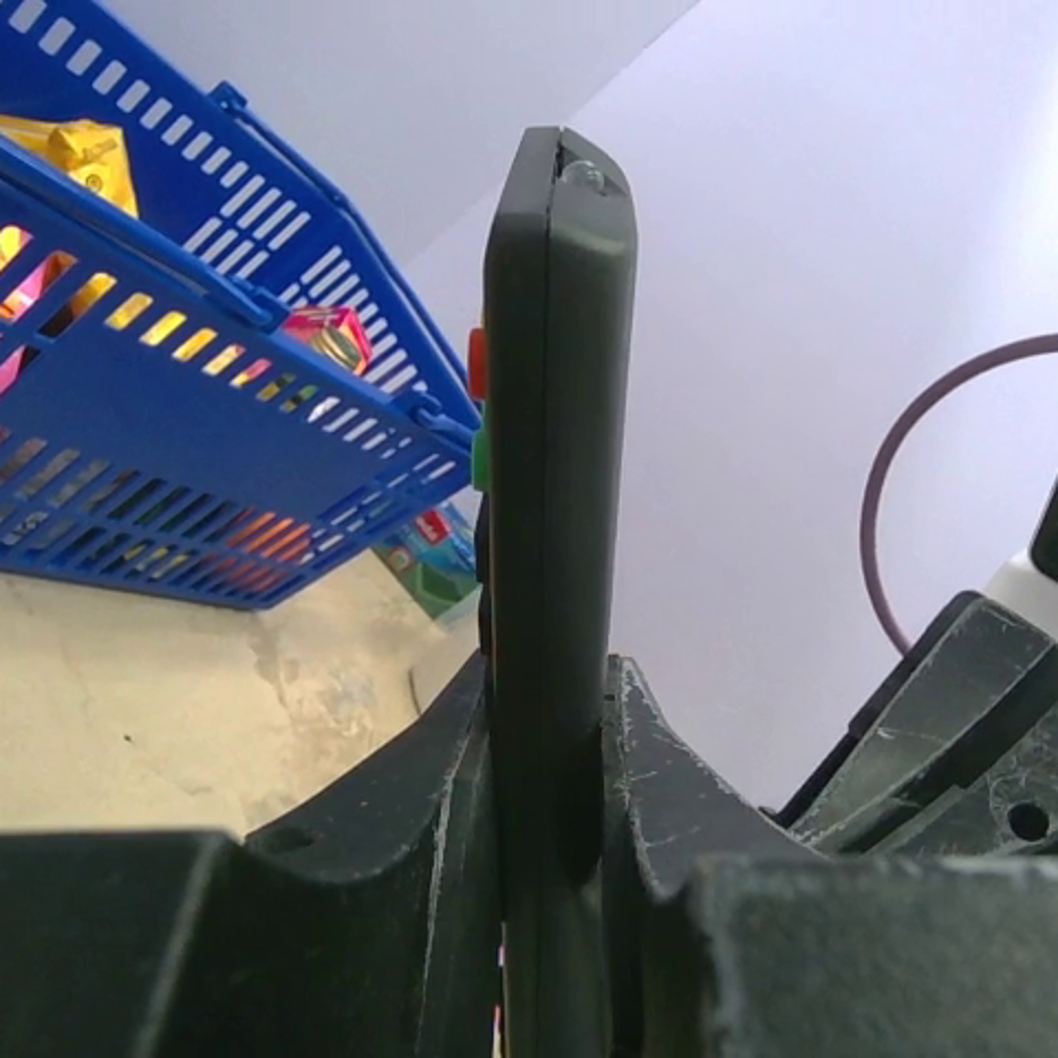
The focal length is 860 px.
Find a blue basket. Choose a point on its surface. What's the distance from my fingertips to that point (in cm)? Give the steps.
Where the fingertips would meet: at (557, 678), depth: about 14.8 cm
Blue basket: at (142, 468), depth: about 40.2 cm
Forward = object depth - fingertip depth = 40.2 - 14.8 = 25.4 cm
Right of the fingertips: about -21.0 cm
Down from the fingertips: about -5.6 cm
Straight-line distance = sqrt(forward^2 + right^2 + down^2) = sqrt(25.4^2 + (-21.0)^2 + (-5.6)^2) = 33.4 cm
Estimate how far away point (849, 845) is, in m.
0.175
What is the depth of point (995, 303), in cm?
77.1
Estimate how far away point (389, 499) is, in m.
0.534
